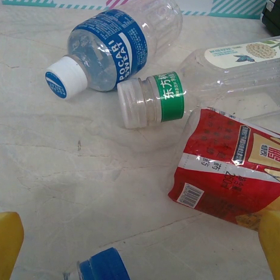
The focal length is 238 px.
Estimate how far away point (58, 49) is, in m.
0.284
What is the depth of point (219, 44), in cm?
31.0
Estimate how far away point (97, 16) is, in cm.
20.7
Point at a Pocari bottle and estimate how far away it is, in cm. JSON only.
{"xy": [114, 38], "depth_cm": 19.6}
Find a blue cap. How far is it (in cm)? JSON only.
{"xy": [99, 269], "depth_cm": 10.4}
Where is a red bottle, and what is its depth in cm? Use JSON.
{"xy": [238, 171], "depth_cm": 12.1}
